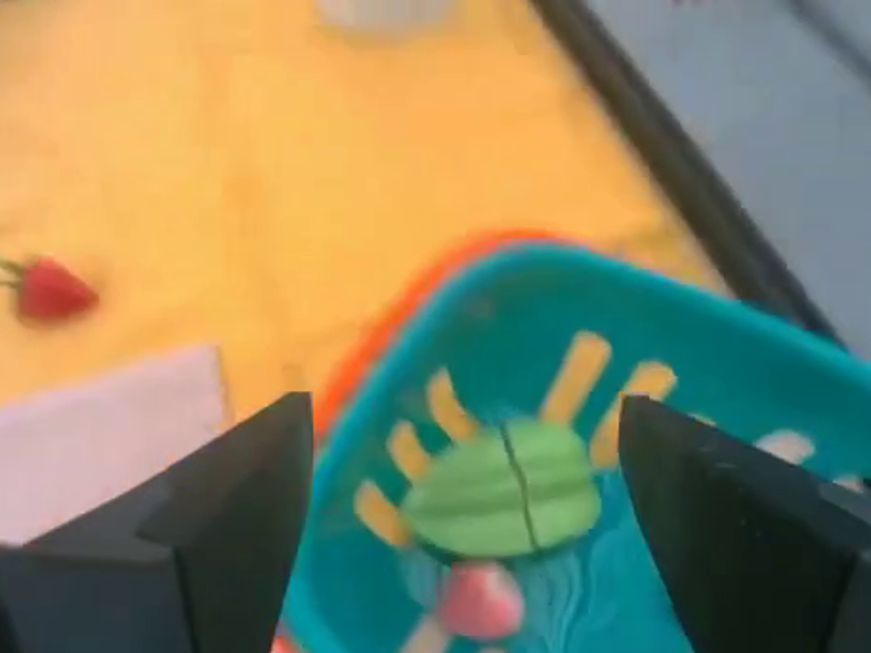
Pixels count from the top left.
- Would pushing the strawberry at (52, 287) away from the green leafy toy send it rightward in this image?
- No.
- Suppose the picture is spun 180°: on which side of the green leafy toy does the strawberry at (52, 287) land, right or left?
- Right.
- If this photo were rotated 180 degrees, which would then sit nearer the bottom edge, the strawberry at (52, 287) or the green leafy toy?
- The strawberry.
